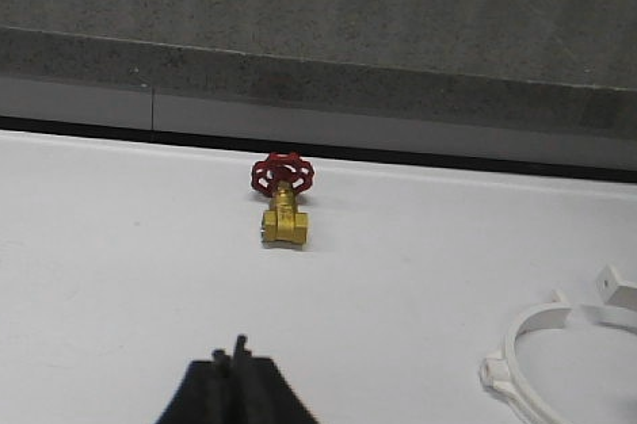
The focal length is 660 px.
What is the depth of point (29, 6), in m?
0.570
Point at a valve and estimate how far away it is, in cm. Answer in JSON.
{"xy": [285, 175], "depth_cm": 54.2}
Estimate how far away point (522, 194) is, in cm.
60.8
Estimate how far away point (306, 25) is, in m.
0.608
